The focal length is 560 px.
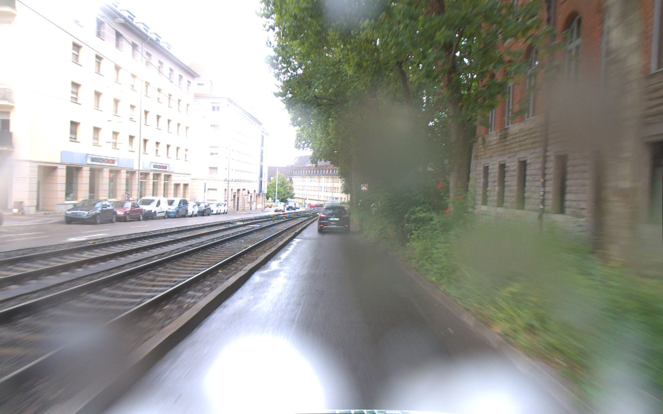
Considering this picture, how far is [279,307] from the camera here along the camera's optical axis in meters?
8.42

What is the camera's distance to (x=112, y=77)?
47.5 m

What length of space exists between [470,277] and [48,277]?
27.7 feet

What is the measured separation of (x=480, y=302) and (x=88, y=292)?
6.45m

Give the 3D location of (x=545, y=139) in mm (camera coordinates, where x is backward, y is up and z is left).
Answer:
(-19923, 2200, -7432)

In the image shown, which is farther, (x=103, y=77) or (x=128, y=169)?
(x=128, y=169)

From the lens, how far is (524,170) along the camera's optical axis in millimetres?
22759

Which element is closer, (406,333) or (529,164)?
(406,333)

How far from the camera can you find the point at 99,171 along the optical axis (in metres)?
46.7

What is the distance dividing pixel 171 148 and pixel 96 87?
20606 mm

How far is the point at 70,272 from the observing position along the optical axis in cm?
1233

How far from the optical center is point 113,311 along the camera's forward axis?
28.0ft

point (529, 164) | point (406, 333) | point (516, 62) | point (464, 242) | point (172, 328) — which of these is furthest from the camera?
point (529, 164)

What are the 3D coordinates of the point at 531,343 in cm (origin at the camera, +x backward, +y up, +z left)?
(-558, -134, -195)

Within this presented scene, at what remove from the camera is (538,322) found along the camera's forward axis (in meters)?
5.95

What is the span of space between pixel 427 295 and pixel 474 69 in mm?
5105

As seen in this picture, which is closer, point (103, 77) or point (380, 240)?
point (380, 240)

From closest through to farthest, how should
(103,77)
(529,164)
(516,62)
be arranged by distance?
(516,62) < (529,164) < (103,77)

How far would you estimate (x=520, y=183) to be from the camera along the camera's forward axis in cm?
2276

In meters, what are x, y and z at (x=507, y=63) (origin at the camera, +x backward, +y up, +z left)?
(-11.87, 2.84, -3.63)

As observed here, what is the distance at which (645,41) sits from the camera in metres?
6.03

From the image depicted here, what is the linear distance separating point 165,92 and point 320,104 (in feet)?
113

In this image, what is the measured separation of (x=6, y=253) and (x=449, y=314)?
1201 centimetres
